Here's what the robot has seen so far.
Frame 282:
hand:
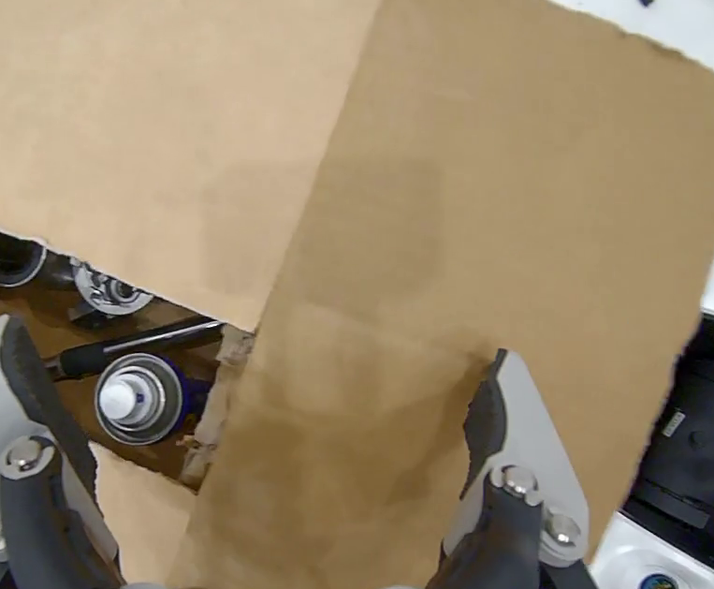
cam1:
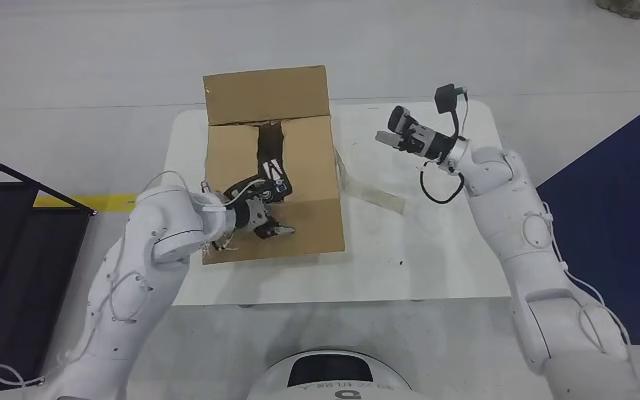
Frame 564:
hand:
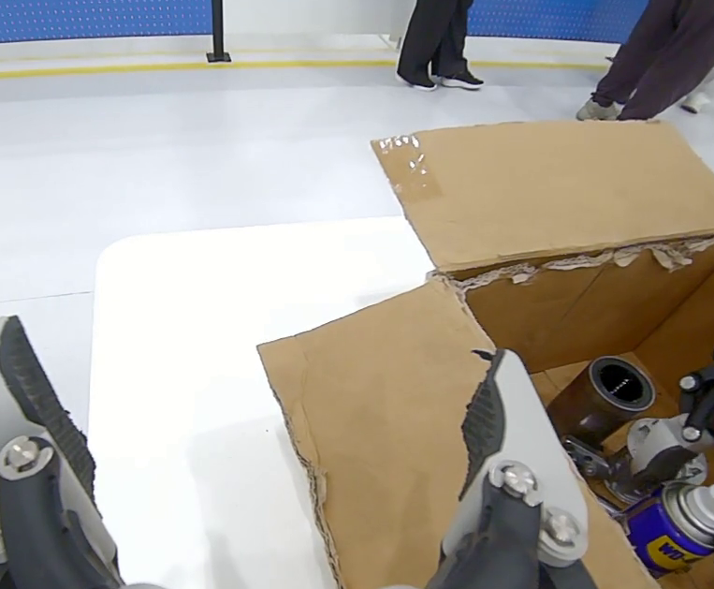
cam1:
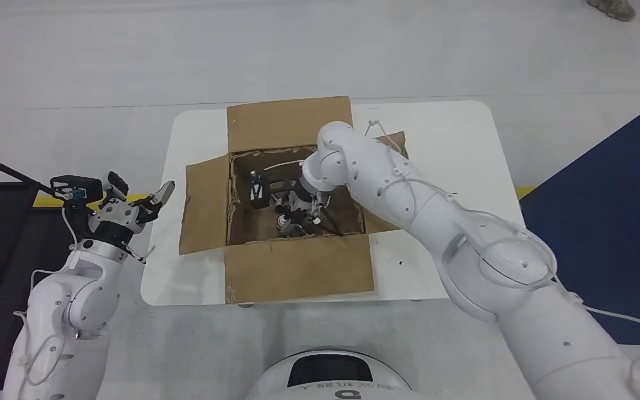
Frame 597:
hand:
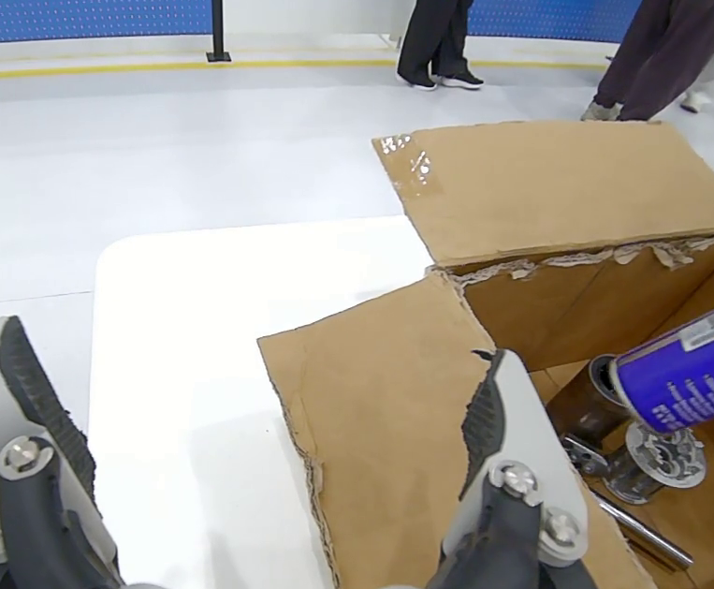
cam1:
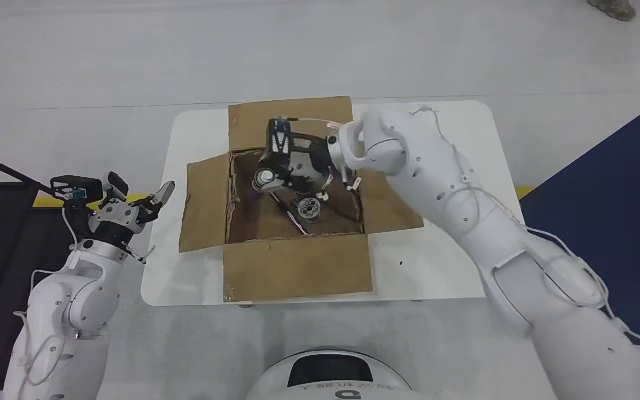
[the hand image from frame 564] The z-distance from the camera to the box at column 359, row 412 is 0.242 m.
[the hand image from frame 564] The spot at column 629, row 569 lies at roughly 0.191 m from the camera.
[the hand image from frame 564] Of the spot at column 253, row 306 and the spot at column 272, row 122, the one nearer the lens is the spot at column 253, row 306.
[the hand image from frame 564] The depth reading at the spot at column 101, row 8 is 2.335 m.
